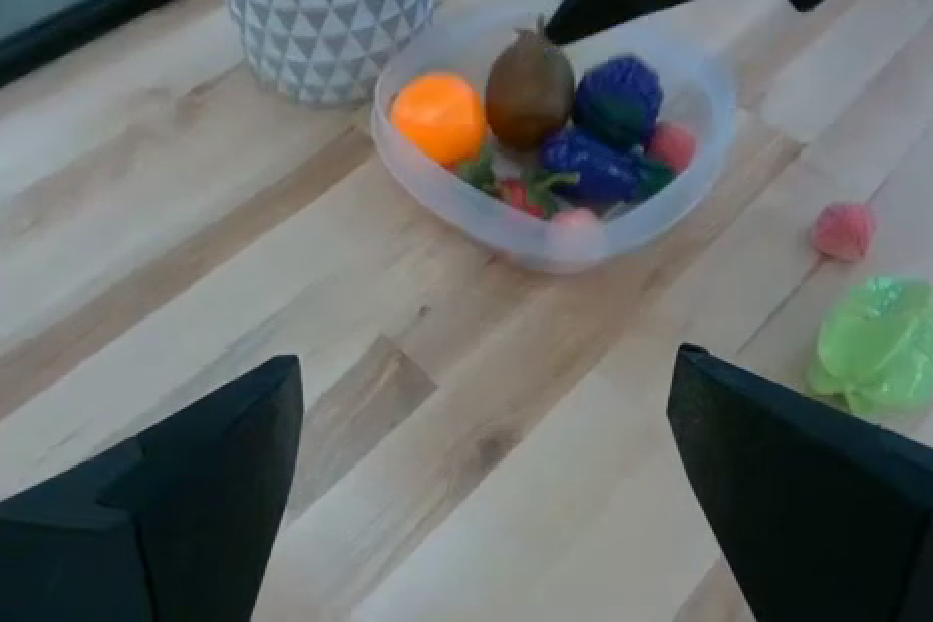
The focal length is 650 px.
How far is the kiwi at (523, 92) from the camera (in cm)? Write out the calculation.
True size ≈ 5.2 cm
Edges: (487, 115), (569, 64)
Apparent size = sqrt((569 - 487)^2 + (115 - 64)^2) = 97 px
Depth = focal length * true size / apparent size = 650 * 5.2 / 97 = 34.8 cm
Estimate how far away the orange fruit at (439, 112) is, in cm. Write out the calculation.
True size ≈ 5.0 cm
Edges: (408, 86), (480, 147)
Apparent size = sqrt((480 - 408)^2 + (147 - 86)^2) = 94 px
Depth = focal length * true size / apparent size = 650 * 5.0 / 94 = 34.6 cm
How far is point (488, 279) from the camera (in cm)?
33.7
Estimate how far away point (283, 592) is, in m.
0.258
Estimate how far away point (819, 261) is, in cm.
33.7
